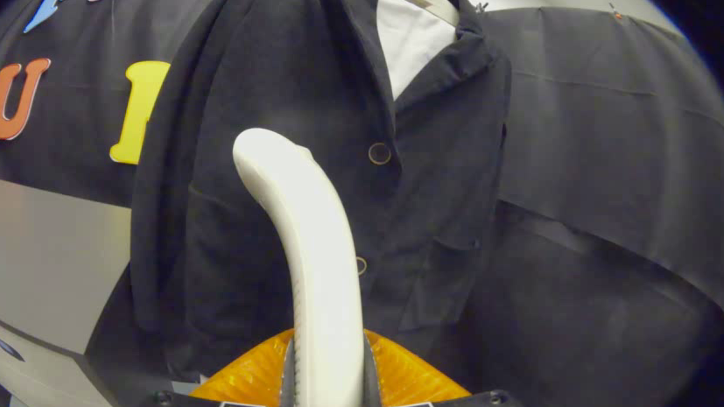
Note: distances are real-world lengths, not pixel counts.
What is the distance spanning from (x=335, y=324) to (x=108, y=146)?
76.8cm

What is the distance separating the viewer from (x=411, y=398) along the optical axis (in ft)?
0.234

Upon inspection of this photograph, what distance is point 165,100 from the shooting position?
0.609ft

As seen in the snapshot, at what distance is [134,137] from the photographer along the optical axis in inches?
19.99

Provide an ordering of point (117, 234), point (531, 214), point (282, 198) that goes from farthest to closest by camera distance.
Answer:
point (531, 214) > point (117, 234) > point (282, 198)

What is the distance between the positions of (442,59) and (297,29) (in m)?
0.152

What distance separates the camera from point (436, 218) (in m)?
0.291

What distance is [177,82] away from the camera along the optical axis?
18.5 centimetres

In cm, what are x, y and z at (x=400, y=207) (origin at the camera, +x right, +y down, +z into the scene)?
(3.7, 0.5, 26.9)

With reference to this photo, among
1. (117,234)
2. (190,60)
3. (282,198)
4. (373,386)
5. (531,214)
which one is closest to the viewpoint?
(373,386)

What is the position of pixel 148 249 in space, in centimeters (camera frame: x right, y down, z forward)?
(-20.4, 4.7, 21.0)

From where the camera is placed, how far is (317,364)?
0.089m

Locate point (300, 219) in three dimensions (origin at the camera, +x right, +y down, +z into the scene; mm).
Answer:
(-26, 8, 120)

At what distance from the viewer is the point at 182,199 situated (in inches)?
8.34

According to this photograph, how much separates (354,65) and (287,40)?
6.1cm

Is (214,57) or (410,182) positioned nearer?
(214,57)

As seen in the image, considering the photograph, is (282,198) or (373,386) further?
(282,198)

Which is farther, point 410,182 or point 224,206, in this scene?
point 410,182

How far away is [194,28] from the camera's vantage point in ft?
0.578

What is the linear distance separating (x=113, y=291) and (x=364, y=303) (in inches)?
10.55

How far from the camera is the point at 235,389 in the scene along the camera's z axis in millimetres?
69

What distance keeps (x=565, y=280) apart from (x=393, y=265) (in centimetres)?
43.8

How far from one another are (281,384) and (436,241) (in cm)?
24.8
